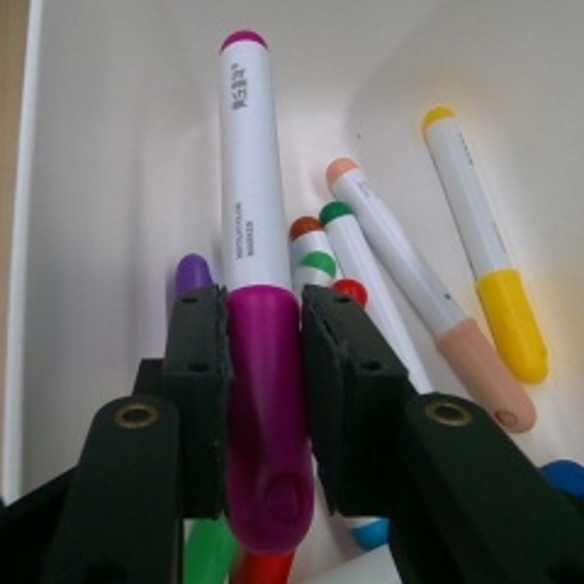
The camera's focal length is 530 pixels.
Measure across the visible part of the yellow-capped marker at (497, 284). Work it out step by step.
True span ≈ 13.1 cm
Endpoints: (433, 111), (534, 382)
Apparent span = √((534 - 433)² + (382 - 111)²) = 289 px
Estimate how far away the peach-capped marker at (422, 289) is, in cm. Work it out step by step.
True span ≈ 13.2 cm
Endpoints: (331, 163), (524, 429)
Apparent span = √((524 - 331)² + (429 - 163)²) = 329 px
Depth = focal length · true span / apparent span = 530 · 13.2 / 329 = 21.3 cm
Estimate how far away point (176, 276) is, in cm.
21.8
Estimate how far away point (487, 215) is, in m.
0.23
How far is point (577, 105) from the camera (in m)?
0.20
